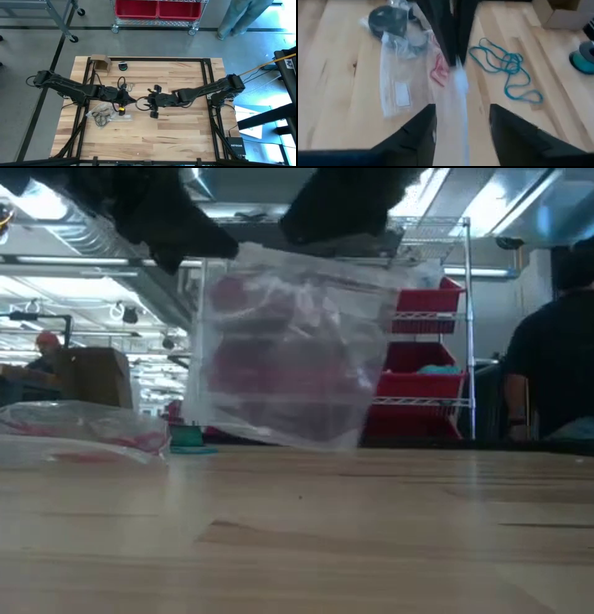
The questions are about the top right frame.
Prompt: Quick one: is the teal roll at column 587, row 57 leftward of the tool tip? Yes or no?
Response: No.

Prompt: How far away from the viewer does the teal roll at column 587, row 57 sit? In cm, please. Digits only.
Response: 38.1

